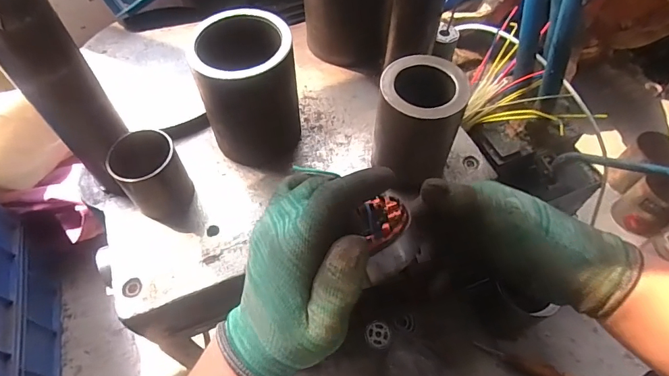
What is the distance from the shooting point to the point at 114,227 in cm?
48.3

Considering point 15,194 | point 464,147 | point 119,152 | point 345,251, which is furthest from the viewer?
point 15,194

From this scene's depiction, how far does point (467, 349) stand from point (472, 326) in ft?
0.14

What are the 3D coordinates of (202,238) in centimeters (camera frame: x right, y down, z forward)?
(-15.4, 5.8, 48.1)

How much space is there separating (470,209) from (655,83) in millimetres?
1293

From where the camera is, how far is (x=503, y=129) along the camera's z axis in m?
0.67

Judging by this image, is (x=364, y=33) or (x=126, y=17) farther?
(x=126, y=17)

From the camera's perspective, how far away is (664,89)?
1.22 meters

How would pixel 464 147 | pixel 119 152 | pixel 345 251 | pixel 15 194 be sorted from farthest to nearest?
pixel 15 194
pixel 464 147
pixel 119 152
pixel 345 251

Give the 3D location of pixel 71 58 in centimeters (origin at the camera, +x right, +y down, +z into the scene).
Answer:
(-24.7, -12.1, 37.4)

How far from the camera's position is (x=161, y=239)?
0.48 meters

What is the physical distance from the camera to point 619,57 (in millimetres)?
1285

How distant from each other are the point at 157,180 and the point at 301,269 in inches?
10.43

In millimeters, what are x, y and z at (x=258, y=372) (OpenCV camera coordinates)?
(-51, 120, 277)

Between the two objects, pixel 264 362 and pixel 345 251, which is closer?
pixel 345 251

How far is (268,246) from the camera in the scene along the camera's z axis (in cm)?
25.9

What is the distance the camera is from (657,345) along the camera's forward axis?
0.30 m

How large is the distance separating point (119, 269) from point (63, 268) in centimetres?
55.4

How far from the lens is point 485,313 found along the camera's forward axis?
84.5 centimetres

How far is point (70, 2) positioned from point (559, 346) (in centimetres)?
122.2

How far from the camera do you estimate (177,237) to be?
48.2cm

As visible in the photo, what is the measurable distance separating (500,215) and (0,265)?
0.85m

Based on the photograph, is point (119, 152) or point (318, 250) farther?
point (119, 152)
